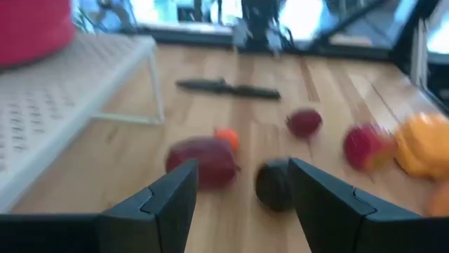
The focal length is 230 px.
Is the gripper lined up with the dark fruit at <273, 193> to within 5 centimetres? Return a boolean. False
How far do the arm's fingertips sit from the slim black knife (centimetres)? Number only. 35.1
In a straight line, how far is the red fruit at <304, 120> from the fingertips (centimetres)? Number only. 24.7
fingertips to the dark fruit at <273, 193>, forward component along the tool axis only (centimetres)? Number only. 10.5
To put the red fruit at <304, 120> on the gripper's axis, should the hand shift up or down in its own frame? down
